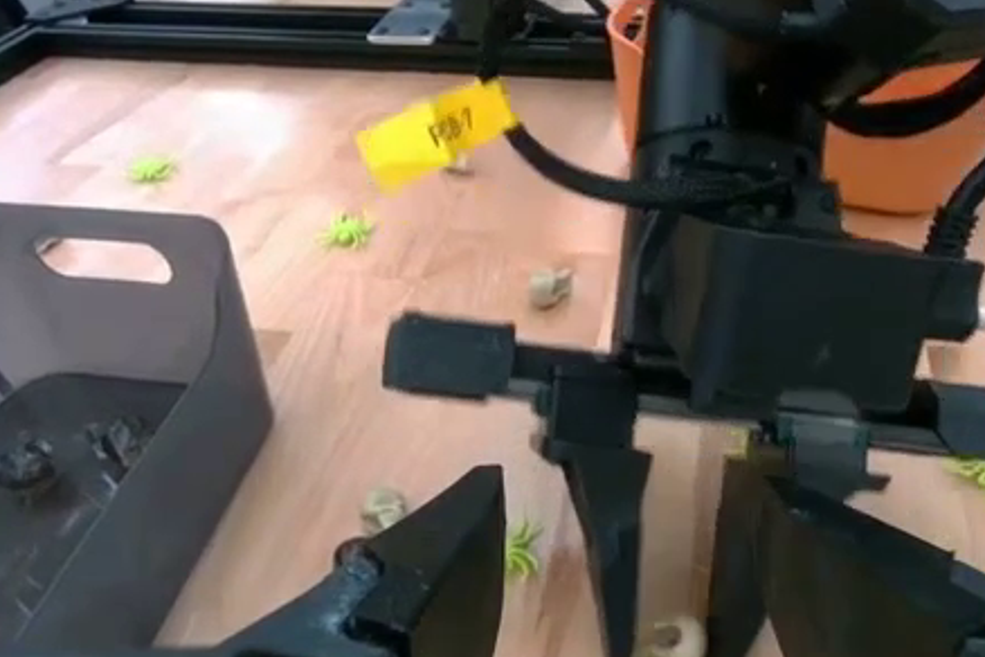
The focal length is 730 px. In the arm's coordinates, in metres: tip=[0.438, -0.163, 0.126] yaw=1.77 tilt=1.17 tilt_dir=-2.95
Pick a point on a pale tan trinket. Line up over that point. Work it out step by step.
Pale tan trinket: pixel (673, 640)
Spot straight below the gripper: below the picture
Offset right in the picture ~ 0.029 m
Offset up in the picture ~ 0.042 m
Picture right, in the arm's axes = (cos(yaw), sin(yaw)) = (cos(1.77), sin(1.77)) = (-0.198, 0.980)
Picture up, in the arm's axes = (-sin(yaw), cos(yaw)) = (-0.980, -0.198)
Move = offset right * picture right + offset up * picture up = 0.029 * (-0.198, 0.980) + 0.042 * (-0.980, -0.198) = (-0.047, 0.020) m
Goal = tip + move = (0.438, -0.163) + (-0.047, 0.020) = (0.391, -0.143) m
Length of the move = sqrt((-0.047)**2 + 0.020**2) = 0.051 m
Already lined up (within 0.02 m)? 0.051 >= 0.02, so no
